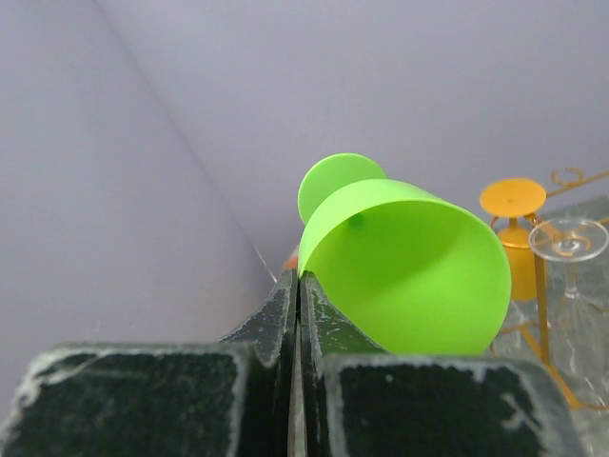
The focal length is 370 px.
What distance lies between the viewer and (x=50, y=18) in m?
0.501

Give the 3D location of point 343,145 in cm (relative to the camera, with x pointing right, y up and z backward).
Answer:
(8.4, 17.8, -77.4)

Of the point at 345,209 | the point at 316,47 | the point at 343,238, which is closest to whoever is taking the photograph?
the point at 345,209

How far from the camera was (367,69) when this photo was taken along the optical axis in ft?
2.242

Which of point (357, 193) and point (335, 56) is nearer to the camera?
point (357, 193)

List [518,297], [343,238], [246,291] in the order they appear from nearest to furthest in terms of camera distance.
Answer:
[343,238], [518,297], [246,291]

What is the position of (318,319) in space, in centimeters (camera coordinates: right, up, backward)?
(0.4, -2.2, -9.4)

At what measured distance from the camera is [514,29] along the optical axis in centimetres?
64.5

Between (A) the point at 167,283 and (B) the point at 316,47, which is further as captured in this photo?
(B) the point at 316,47

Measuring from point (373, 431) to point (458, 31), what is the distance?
763 mm

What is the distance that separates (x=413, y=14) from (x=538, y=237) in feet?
1.459

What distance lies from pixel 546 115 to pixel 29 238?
2.893 feet

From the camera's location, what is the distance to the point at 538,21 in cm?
63.9

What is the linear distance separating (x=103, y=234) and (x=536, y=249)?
0.505 meters

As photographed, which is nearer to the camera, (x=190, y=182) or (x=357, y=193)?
(x=357, y=193)

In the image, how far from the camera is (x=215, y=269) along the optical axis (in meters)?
0.705

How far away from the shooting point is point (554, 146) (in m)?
0.781

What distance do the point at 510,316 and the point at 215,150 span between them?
26.50 inches

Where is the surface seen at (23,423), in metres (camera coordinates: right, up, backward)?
(-0.025, -0.017, -0.033)

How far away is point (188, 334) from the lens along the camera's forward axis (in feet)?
1.840

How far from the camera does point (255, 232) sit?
906 millimetres

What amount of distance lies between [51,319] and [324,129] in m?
0.567

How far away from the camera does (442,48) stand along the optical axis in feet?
2.174
